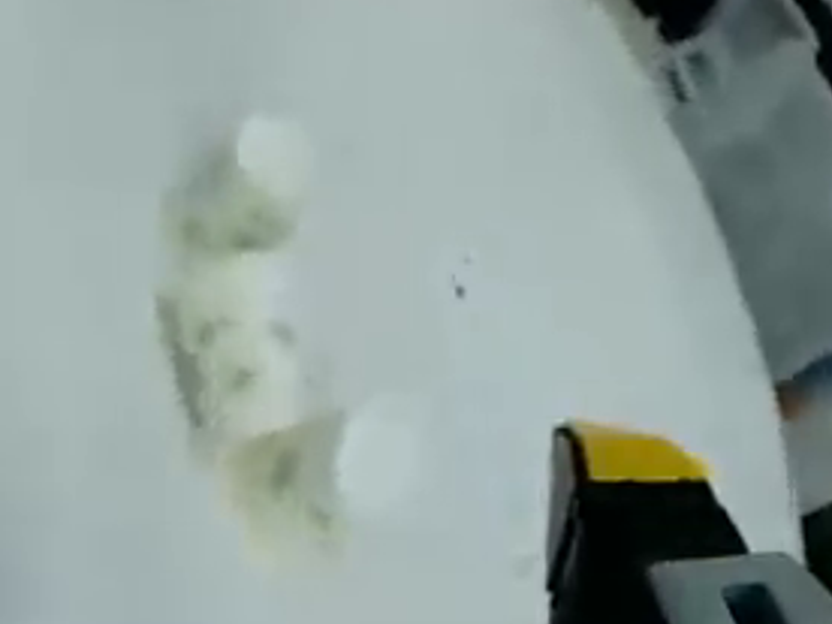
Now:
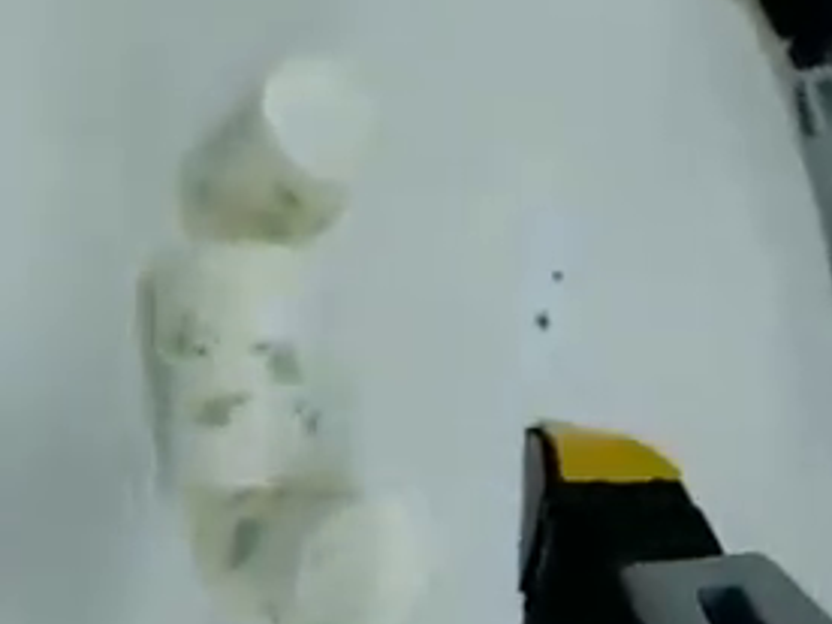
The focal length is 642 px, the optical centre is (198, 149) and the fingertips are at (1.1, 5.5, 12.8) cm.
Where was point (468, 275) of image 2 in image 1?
[396, 262]
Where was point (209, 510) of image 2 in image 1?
[249, 456]
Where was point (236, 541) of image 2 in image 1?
[279, 468]
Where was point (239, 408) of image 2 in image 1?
[262, 372]
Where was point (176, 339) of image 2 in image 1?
[200, 331]
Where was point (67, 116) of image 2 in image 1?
[70, 181]
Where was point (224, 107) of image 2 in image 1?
[195, 153]
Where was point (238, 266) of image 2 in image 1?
[229, 272]
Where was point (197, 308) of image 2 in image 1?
[212, 305]
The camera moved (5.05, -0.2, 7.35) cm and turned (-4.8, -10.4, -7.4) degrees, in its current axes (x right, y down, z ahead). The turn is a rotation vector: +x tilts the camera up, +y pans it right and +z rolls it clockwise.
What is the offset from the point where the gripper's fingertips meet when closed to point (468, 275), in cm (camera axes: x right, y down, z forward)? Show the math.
Same point in image 1: (396, 262)
Lens distortion: too large to triangulate
Depth ≈ 30.6 cm
Right of the camera ≈ 13.9 cm
Down from the camera ≈ 6.5 cm
Offset = (right, down, depth) - fingertips = (13.9, 6.5, 30.6) - (1.1, 5.5, 12.8) = (12.8, 1.0, 17.8) cm
Between the fingers? no
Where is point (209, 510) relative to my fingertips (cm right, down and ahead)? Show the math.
Same point in image 1: (249, 456)
Lens distortion: large, but it mostly cancels out here
Corrected for the turn = (249, 456) rotated by (4.8, 10.4, 7.4) degrees = (328, 410)
Parallax in x = 328 - 209 = 119 px
Pixels from centre = 328 - 198 = 130 px
Depth = (focal length × move right - pixels from centre × move ahead) / parallax = (642 × 5.05 - 130 × 7.35) / 119 = (3242.1 - 955.5) / 119 = 2286.6 / 119 = 19.2 cm
Right of the camera ≈ 0.4 cm
Down from the camera ≈ 12.2 cm
Offset = (right, down, depth) - fingertips = (0.4, 12.2, 19.2) - (1.1, 5.5, 12.8) = (-0.7, 6.7, 6.4) cm
Between the fingers? no
